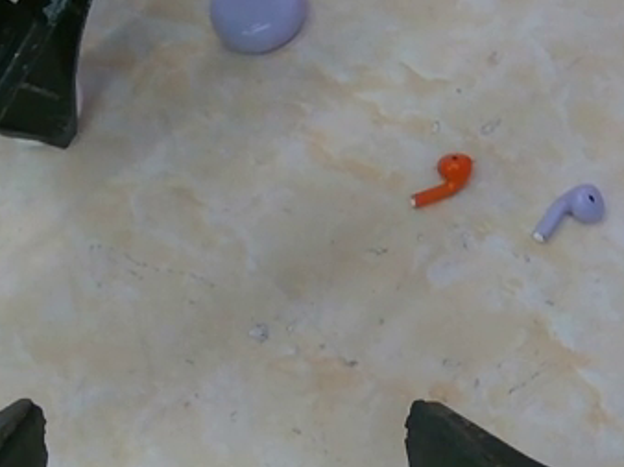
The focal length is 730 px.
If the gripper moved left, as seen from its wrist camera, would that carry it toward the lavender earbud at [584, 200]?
no
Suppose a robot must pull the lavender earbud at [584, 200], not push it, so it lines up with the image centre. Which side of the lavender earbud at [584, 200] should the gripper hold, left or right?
left
